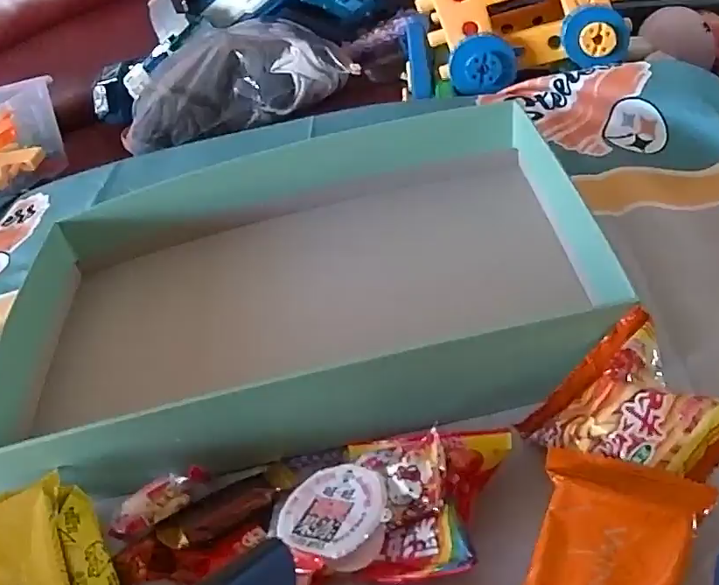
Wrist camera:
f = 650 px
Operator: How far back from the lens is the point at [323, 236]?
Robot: Roughly 48.0 centimeters
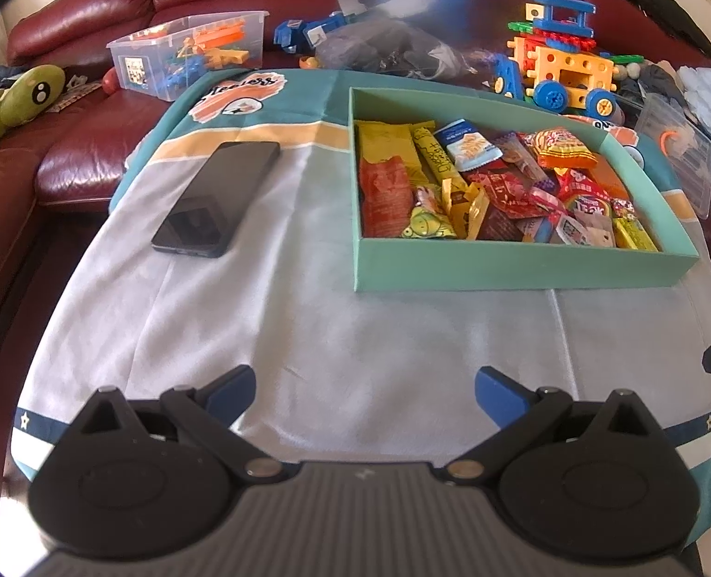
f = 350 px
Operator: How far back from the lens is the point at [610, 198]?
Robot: Roughly 32.4 centimeters
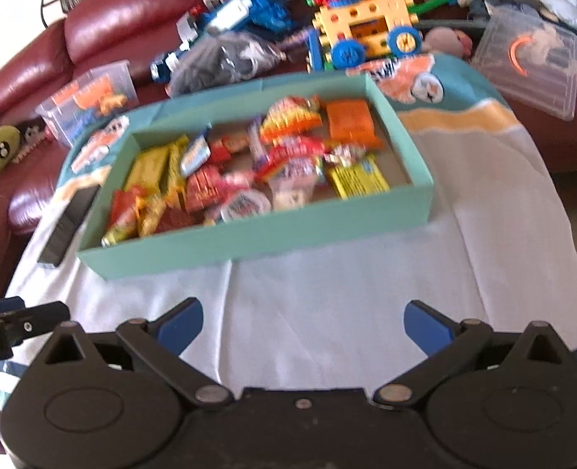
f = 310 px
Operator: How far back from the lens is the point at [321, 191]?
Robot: Roughly 34.6 centimeters
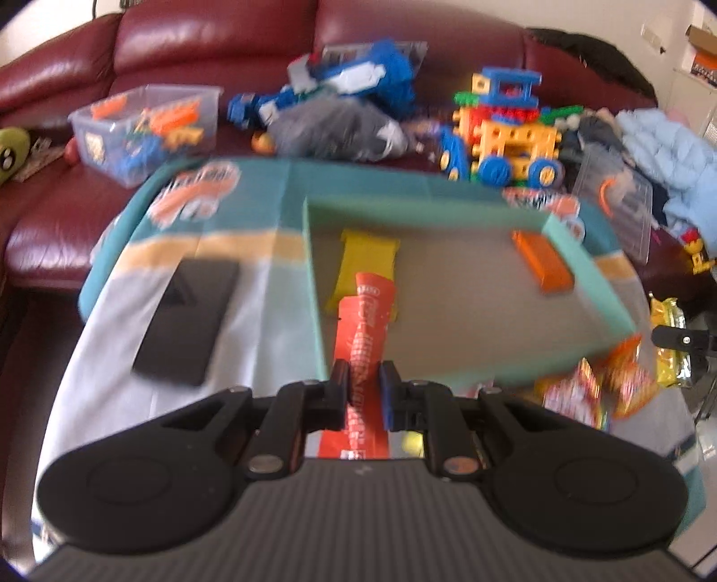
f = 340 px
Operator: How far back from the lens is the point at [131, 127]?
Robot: Roughly 45.6 centimeters
